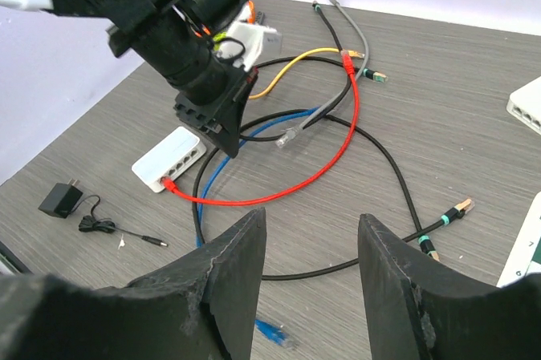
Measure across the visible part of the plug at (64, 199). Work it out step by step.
Actual size ≈ 4.2 cm
Endpoints: (51, 190), (74, 207)
Apparent size = √((74 - 51)² + (207 - 190)²) = 29 px
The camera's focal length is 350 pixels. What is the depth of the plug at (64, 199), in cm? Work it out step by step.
Distance = focal length × actual size / apparent size = 350 × 4.2 / 29 = 50.7 cm
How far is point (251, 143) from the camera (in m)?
0.55
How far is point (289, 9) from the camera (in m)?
0.75
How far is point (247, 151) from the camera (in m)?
0.54
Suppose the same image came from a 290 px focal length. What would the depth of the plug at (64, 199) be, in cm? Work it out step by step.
Distance = focal length × actual size / apparent size = 290 × 4.2 / 29 = 42.0 cm
